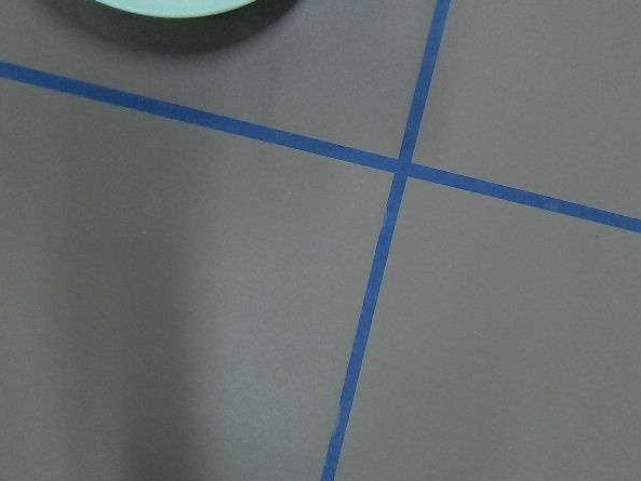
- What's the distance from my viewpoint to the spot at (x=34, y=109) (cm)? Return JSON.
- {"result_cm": 33.0}
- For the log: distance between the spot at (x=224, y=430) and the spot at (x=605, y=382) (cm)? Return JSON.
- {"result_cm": 30.7}
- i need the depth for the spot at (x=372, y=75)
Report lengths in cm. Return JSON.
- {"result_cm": 35.3}
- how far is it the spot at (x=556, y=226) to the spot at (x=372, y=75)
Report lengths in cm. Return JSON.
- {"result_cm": 18.2}
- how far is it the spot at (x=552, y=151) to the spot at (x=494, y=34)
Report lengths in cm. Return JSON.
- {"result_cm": 9.8}
